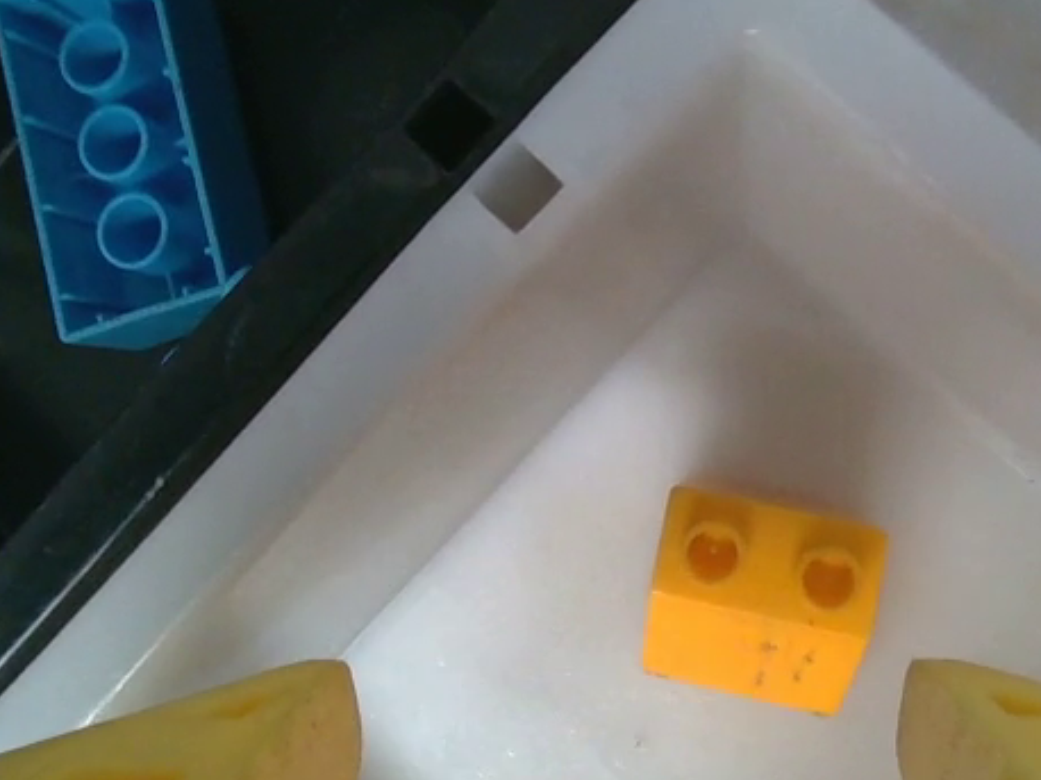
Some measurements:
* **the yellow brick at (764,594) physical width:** 3.2 cm.
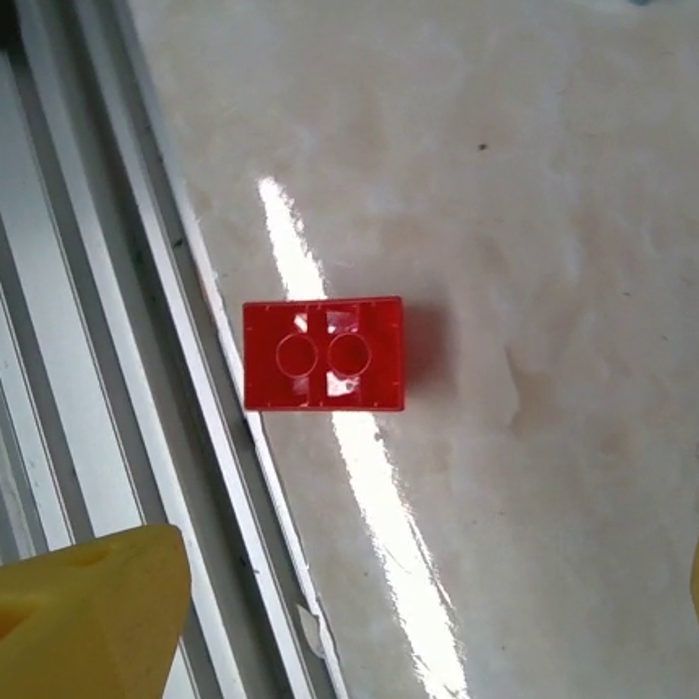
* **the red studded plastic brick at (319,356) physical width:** 3.1 cm.
